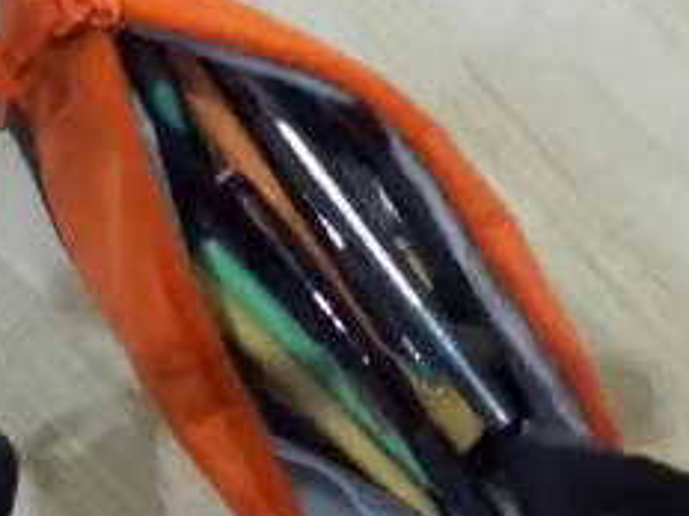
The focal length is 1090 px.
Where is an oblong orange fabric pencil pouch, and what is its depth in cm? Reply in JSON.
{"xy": [292, 238], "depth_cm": 32.0}
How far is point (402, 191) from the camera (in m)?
0.31
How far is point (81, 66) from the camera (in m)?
0.27
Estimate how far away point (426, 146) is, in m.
0.28
